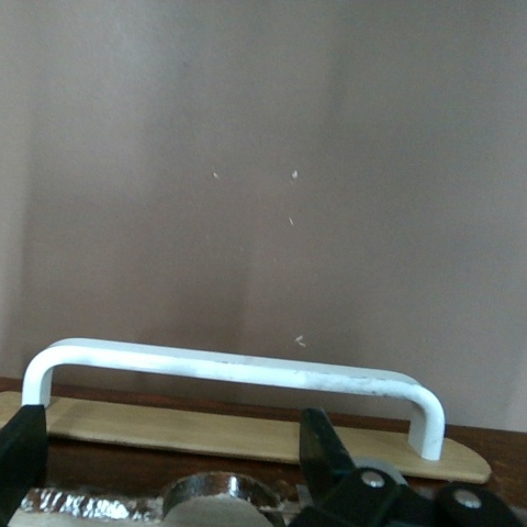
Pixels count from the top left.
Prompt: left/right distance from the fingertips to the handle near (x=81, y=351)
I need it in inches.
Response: Left: 1.5 in.

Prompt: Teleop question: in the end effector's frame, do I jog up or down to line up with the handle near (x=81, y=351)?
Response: Up.

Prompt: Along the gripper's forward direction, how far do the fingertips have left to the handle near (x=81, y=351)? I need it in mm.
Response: 14 mm.

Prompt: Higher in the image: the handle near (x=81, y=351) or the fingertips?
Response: The handle near (x=81, y=351).

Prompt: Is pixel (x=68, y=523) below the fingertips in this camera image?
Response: Yes.

